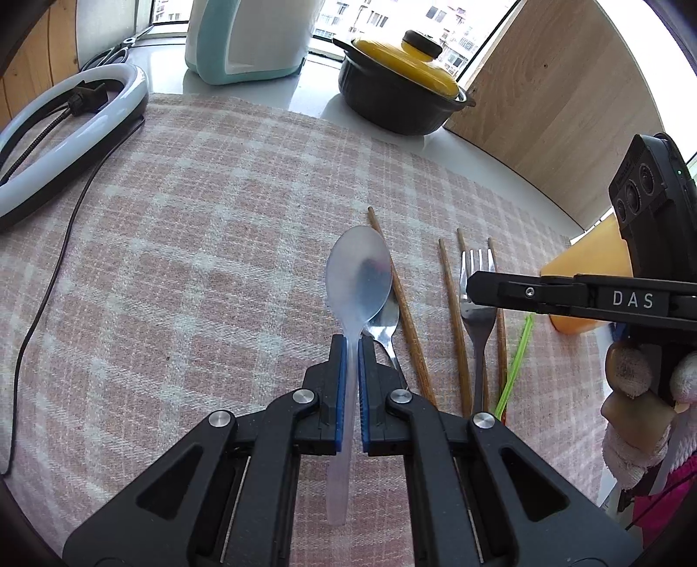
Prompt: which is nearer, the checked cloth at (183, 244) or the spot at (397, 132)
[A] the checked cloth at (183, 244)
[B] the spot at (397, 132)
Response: [A] the checked cloth at (183, 244)

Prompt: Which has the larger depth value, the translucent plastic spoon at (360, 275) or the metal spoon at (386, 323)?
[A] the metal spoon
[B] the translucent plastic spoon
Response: [A] the metal spoon

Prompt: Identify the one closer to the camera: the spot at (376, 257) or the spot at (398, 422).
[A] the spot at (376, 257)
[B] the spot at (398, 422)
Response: [B] the spot at (398, 422)

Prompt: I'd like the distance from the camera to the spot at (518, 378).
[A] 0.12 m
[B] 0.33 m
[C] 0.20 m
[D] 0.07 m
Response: [C] 0.20 m

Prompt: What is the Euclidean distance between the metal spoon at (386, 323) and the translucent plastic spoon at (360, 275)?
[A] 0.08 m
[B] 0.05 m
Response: [B] 0.05 m

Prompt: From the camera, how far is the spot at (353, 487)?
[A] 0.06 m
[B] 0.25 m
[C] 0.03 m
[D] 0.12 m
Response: [D] 0.12 m

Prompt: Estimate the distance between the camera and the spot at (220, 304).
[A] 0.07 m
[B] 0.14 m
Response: [B] 0.14 m

